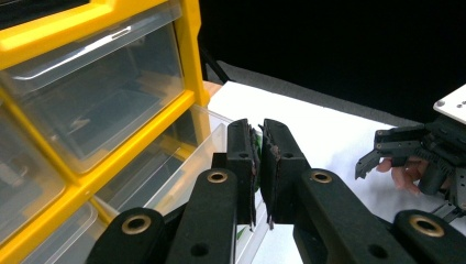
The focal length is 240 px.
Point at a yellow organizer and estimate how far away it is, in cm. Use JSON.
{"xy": [101, 78], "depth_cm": 15.0}
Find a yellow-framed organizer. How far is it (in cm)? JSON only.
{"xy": [40, 35], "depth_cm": 10.6}
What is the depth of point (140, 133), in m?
0.19
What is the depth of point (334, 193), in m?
0.07
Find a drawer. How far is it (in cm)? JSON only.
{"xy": [91, 89], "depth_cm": 14.7}
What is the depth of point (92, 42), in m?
0.13
